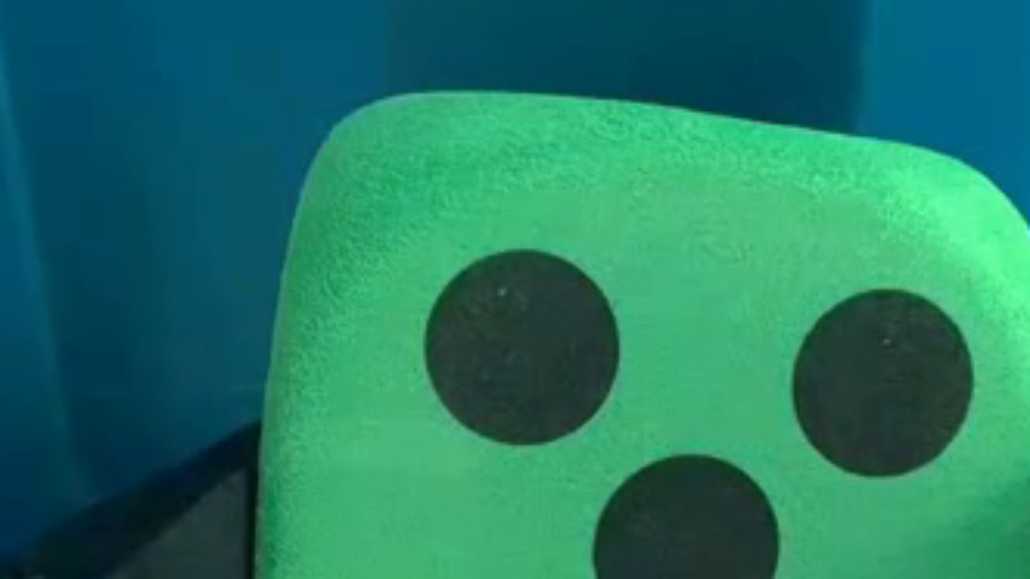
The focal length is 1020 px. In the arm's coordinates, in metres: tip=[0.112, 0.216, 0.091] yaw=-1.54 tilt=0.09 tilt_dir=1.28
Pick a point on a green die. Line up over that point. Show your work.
Green die: at (664, 384)
Spot straight below the gripper: (671, 472)
Gap right in the image: about -0.002 m
Gap up in the image: about 0.016 m
Image right, in the arm's axes = (cos(yaw), sin(yaw)) = (cos(-1.54), sin(-1.54)) = (0.031, -1.000)
Image up, in the arm's axes = (-sin(yaw), cos(yaw)) = (1.000, 0.031)
Move = gap right * image right + gap up * image up = -0.002 * (0.031, -1.000) + 0.016 * (1.000, 0.031) = (0.016, 0.002) m
Goal = tip + move = (0.112, 0.216) + (0.016, 0.002) = (0.128, 0.218) m
Length of the move = sqrt(0.016^2 + 0.002^2) = 0.016 m
Already lined up (within 0.02 m)? 0.016 < 0.02, so yes
